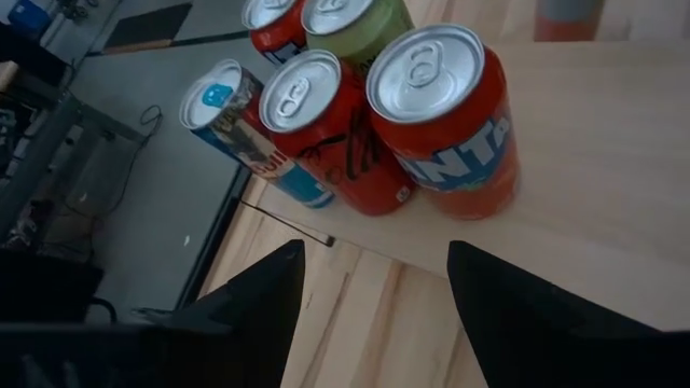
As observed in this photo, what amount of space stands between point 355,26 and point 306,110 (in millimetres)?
60

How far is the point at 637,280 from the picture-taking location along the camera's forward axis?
186 millimetres

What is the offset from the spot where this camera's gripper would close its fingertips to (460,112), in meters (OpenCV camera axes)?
(0.037, -0.054, 0.035)

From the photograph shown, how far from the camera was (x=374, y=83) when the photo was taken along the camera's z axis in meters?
0.168

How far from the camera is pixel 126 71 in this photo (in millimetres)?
2840

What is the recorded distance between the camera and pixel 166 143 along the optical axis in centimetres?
212.7

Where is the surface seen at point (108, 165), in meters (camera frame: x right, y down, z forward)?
(-1.530, -0.201, 2.216)

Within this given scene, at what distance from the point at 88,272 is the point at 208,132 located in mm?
2241

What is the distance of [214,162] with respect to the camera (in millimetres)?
1838

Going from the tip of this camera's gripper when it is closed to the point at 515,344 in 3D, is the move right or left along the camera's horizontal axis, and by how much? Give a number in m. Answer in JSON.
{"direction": "right", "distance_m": 0.025}

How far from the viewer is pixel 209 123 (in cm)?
20.4

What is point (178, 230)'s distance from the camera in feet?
5.797

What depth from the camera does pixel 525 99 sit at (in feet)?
0.838

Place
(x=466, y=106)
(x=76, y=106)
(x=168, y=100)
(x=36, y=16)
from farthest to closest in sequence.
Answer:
(x=36, y=16)
(x=168, y=100)
(x=76, y=106)
(x=466, y=106)

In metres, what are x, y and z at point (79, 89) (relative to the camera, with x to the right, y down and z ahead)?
(-2.490, -0.993, 3.209)

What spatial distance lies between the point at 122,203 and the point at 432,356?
228.6 centimetres

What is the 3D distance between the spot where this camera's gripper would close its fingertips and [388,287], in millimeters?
304

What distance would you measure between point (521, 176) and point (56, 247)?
250.2 centimetres

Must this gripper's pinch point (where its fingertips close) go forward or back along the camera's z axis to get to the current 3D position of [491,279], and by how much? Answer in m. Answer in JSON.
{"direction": "back", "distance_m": 0.029}

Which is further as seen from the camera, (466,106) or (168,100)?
(168,100)

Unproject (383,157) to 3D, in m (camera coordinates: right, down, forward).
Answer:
(0.022, -0.024, 0.214)

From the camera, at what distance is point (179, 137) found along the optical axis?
2088 mm

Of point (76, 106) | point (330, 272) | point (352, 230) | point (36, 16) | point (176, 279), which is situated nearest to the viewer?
point (352, 230)

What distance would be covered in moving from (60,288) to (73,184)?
0.627 meters

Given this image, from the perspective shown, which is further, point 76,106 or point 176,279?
point 76,106

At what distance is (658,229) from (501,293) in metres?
0.179
